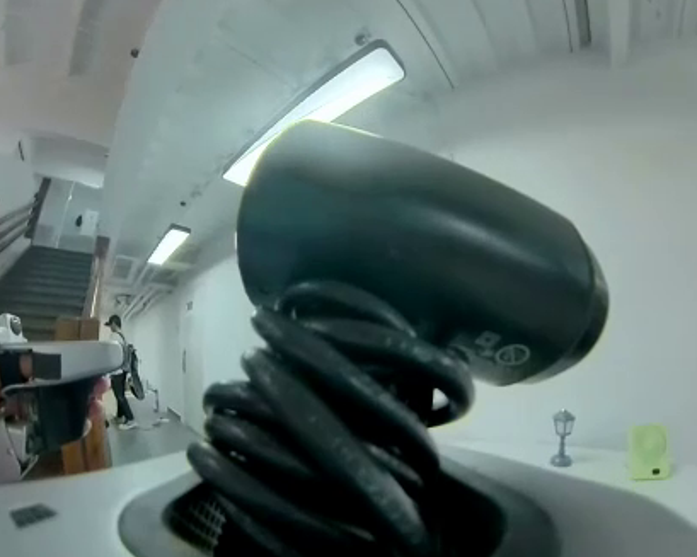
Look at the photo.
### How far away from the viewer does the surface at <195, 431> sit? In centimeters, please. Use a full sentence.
Seen from the camera, the surface at <195, 431> lies at a depth of 249.6 cm.

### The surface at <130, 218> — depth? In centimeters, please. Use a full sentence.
Along the camera's viewing axis, the surface at <130, 218> is 216.9 cm out.

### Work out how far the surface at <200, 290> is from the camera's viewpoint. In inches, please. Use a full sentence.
The surface at <200, 290> is at a depth of 117.2 in.

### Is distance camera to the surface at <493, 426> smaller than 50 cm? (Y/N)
N

